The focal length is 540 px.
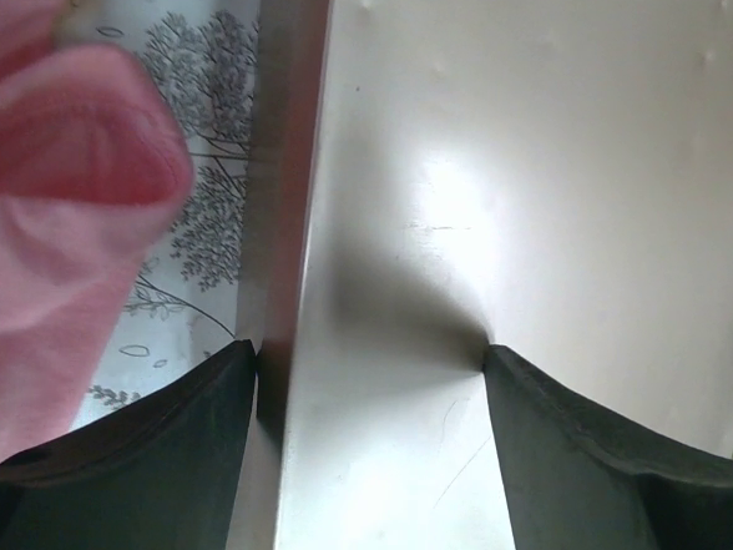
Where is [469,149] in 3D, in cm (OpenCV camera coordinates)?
(2.5, -3.0, 13.0)

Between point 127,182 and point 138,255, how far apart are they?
21mm

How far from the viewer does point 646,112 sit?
0.149 metres

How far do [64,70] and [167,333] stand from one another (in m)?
0.084

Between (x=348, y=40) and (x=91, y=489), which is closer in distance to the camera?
(x=91, y=489)

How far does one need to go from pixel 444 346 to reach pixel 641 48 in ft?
0.315

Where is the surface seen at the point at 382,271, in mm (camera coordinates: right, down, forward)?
(4, -1, 129)

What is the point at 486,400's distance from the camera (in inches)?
6.05

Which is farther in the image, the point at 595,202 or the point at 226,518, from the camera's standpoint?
the point at 595,202

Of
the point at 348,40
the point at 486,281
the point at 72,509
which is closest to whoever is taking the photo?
the point at 72,509

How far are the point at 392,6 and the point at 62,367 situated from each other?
123mm

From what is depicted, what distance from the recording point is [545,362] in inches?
6.28

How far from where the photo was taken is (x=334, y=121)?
0.378ft

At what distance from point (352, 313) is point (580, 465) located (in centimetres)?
6.4

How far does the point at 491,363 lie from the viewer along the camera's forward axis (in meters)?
0.138

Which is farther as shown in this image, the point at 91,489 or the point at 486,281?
the point at 486,281

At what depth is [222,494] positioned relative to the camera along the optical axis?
0.388 feet

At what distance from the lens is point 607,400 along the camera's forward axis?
6.96 inches

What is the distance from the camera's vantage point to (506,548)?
176 millimetres

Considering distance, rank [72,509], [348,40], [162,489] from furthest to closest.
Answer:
[348,40], [162,489], [72,509]

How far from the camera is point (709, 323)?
7.45 inches

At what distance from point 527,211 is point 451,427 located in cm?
6.4

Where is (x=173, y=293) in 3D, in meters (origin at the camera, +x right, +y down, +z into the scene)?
(-0.062, 0.006, 0.174)
